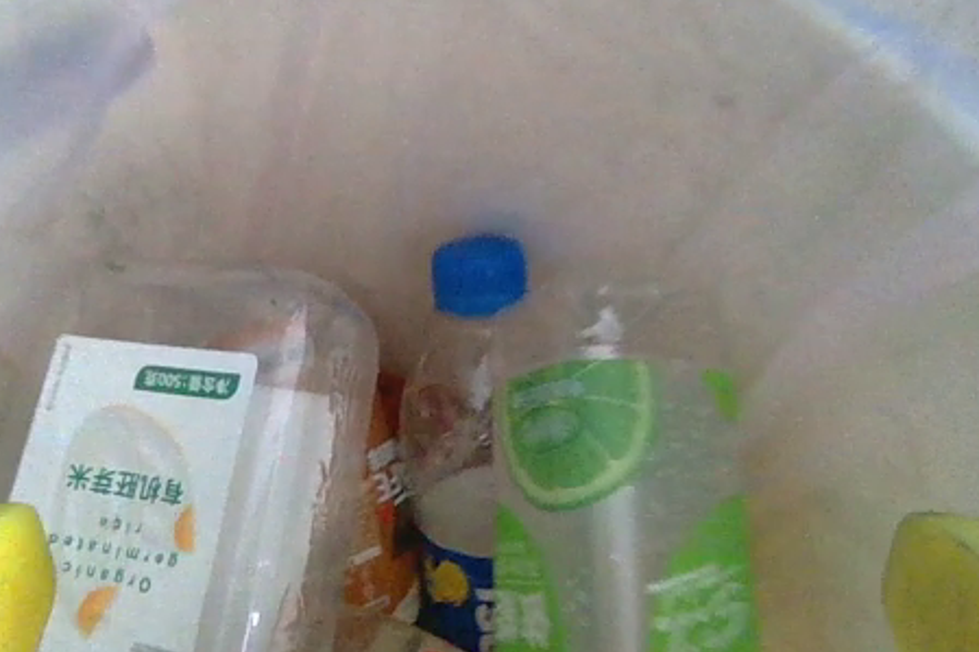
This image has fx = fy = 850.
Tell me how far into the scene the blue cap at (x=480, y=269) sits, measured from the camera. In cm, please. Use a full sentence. Along the camera's viewing axis, the blue cap at (x=480, y=269) is 26.5cm out.
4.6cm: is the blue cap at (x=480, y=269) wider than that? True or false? false
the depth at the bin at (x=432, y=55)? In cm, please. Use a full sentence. The bin at (x=432, y=55) lies at roughly 21.4cm from the camera.
